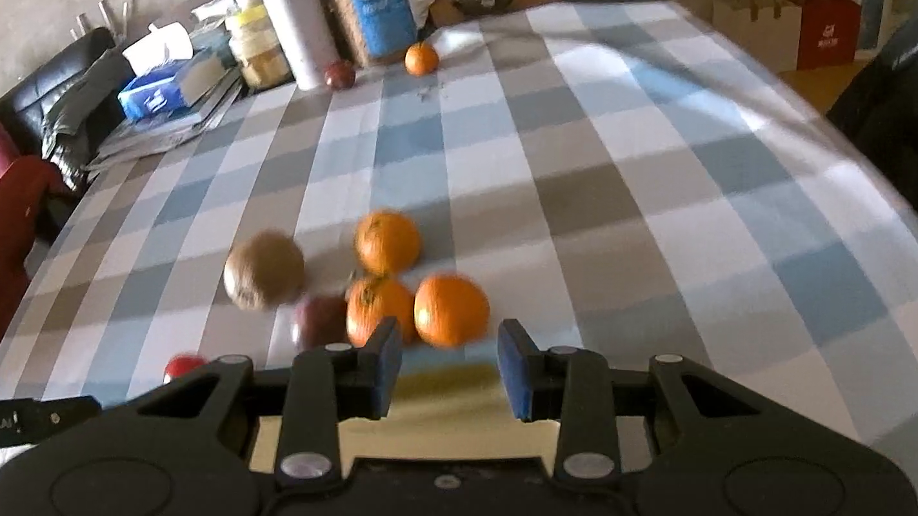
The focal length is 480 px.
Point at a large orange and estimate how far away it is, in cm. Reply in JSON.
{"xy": [450, 306], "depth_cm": 24.1}
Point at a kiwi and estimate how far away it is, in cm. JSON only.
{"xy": [264, 271], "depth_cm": 28.5}
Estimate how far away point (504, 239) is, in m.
0.311
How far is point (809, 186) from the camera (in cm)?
27.2
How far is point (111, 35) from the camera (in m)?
1.465
